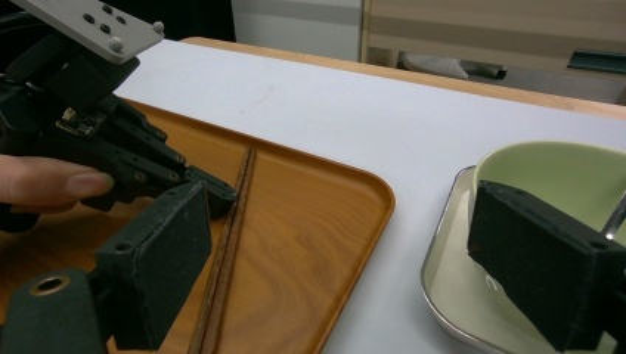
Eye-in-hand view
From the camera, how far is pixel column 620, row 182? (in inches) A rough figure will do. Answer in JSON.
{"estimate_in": 7}
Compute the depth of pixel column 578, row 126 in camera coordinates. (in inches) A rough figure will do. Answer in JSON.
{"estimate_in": 13}
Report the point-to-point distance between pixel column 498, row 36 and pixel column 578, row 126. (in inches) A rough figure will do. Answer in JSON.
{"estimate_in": 42}
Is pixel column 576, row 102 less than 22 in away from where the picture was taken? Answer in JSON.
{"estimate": true}
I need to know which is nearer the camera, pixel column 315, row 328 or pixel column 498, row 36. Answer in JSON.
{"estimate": "pixel column 315, row 328"}
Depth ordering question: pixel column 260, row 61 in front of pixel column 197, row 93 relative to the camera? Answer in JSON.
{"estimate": false}
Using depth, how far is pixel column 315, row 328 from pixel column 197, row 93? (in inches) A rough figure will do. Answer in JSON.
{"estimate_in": 14}
